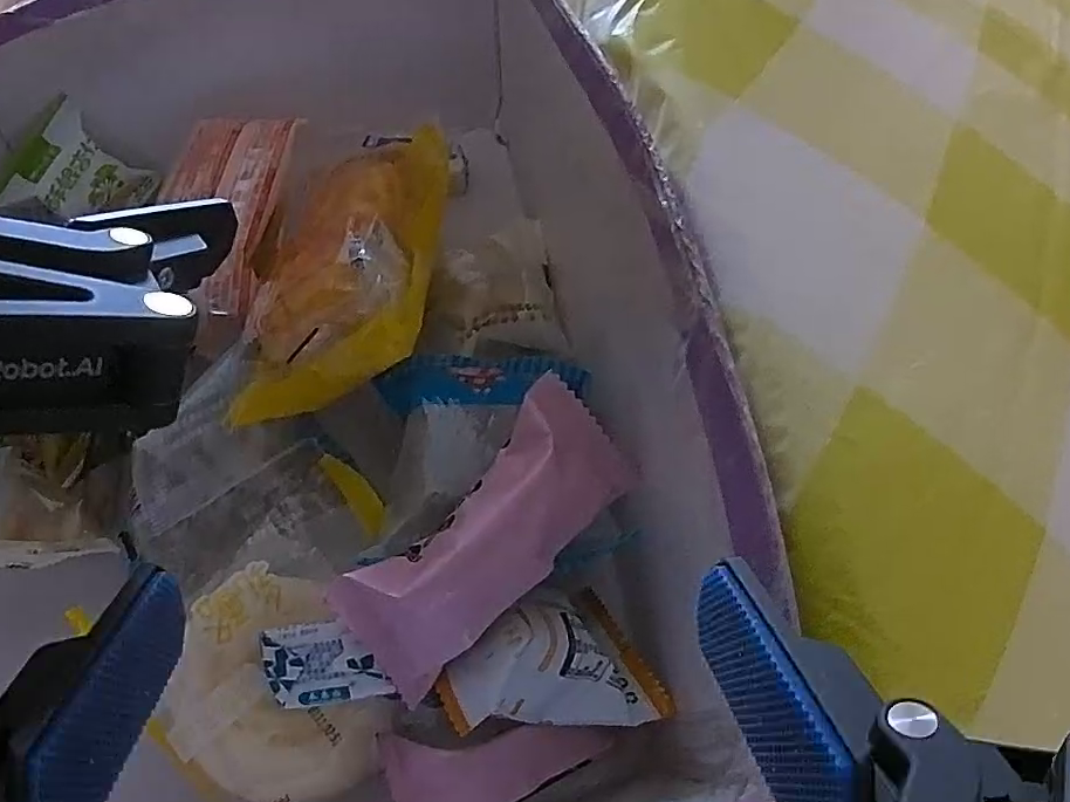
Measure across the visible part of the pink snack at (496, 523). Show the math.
Actual size ≈ 8.4 cm
Edges: (370, 647), (598, 424)
Size in pixels = √((598 − 370)² + (647 − 424)²) = 319 px
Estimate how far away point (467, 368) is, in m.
0.23
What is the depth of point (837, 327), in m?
0.14
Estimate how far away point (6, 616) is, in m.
0.22
